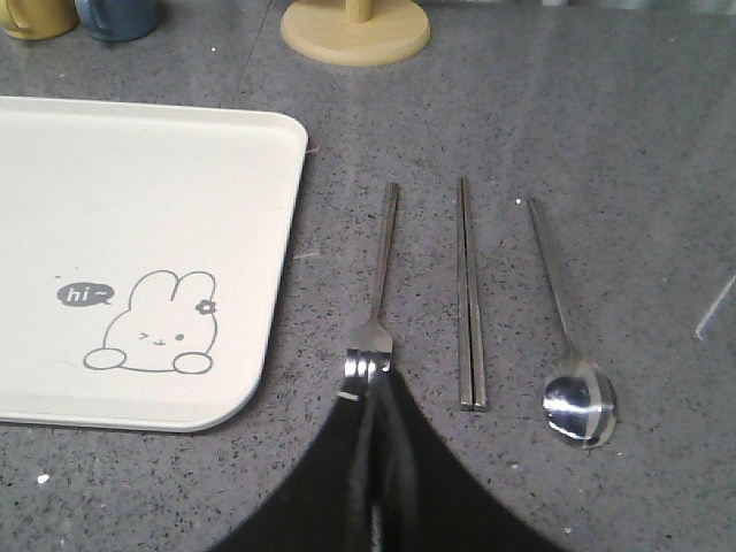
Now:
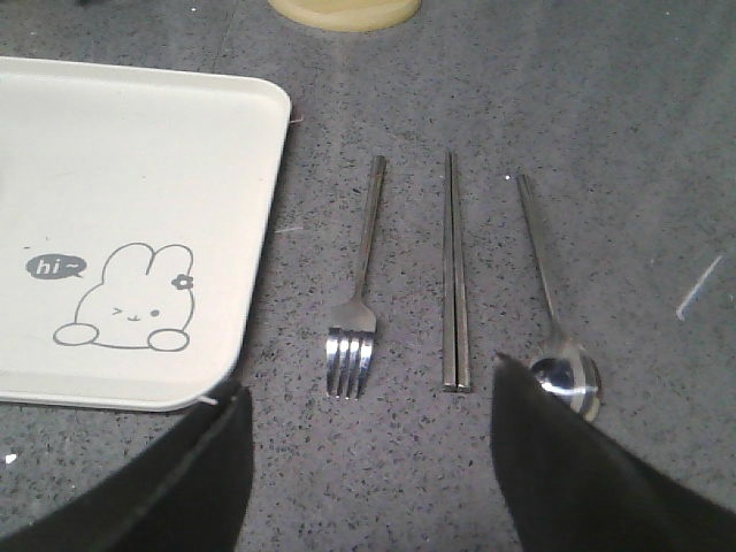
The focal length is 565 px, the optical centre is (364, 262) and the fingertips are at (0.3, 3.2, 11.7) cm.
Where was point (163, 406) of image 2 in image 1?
[189, 427]
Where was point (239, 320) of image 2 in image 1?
[260, 343]
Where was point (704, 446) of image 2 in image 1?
[722, 462]
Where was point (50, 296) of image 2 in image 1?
[79, 322]
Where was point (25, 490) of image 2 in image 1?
[57, 509]
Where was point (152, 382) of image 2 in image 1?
[177, 404]
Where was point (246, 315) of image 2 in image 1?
[267, 338]
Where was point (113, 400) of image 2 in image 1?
[140, 422]
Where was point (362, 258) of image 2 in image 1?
[378, 281]
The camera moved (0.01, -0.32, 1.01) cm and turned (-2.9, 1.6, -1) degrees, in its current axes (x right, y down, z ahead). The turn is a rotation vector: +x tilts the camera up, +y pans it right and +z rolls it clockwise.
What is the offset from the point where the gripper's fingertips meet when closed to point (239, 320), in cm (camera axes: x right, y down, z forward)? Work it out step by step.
Same point in image 1: (260, 343)
Lens distortion: small
Without the rotation = (260, 343) rotated by (2.9, -1.6, 1) degrees = (243, 312)
Parallax in y = 312 - 320 = -8 px, too small to triangulate
Estimated depth ≈ 29.8 cm
Right of the camera = (x - centre x) × depth / focal length = (239 - 364) × 29.8 / 565 = -6.6 cm
Down from the camera = (y - centre y) × depth / focal length = (320 - 262) × 29.8 / 565 = 3.1 cm
Offset = (right, down, depth) - fingertips = (-6.6, 3.1, 29.8) - (0.3, 3.2, 11.7) = (-6.9, -0.1, 18.1) cm
Between the fingers? no
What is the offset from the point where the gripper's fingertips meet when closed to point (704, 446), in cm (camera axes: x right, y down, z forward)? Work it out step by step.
Same point in image 1: (722, 462)
Lens distortion: small, but there's too little parallax to triangulate reliably
Estimated depth ≈ 27.6 cm
Right of the camera ≈ 16.4 cm
Down from the camera ≈ 8.9 cm
Offset = (right, down, depth) - fingertips = (16.4, 8.9, 27.6) - (0.3, 3.2, 11.7) = (16.1, 5.7, 15.9) cm
Between the fingers? no
